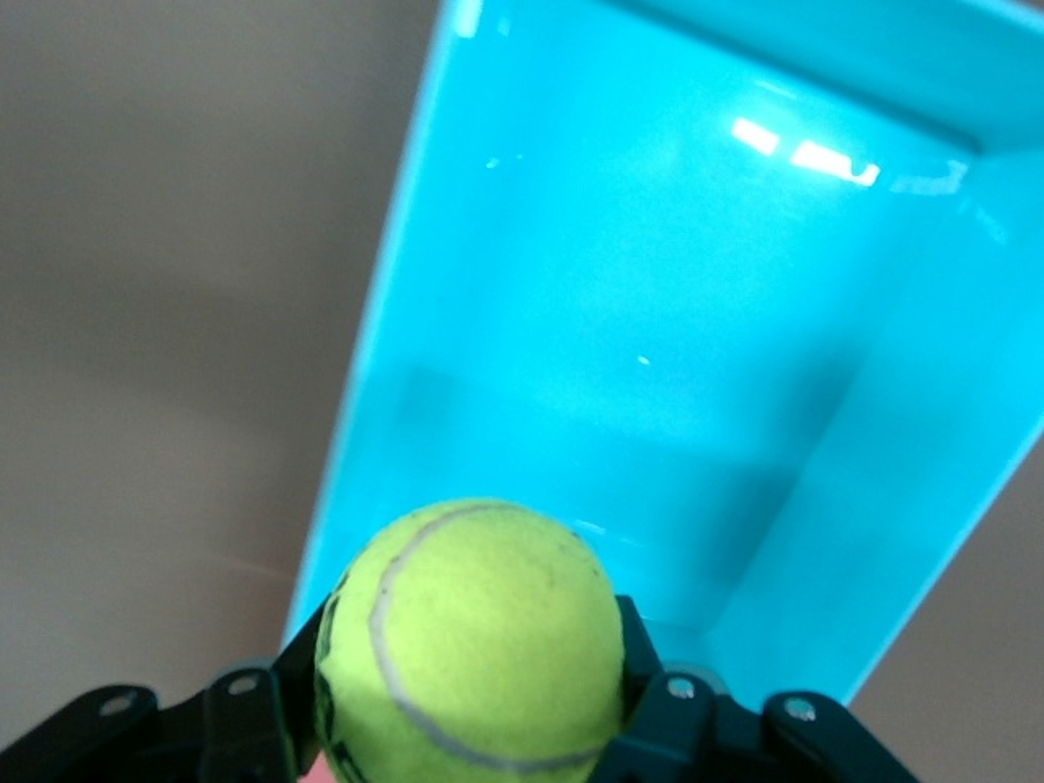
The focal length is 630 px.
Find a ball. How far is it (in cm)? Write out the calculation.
Location: (468, 645)
Edge pixels: (318, 641), (622, 641)
Apparent size = 622 - 318 = 304 px
Real size ≈ 6.1 cm
Depth = focal length · real size / apparent size = 630 · 6.1 / 304 = 12.6 cm
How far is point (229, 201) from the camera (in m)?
0.292
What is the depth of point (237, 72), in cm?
27.3
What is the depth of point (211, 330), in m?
0.315
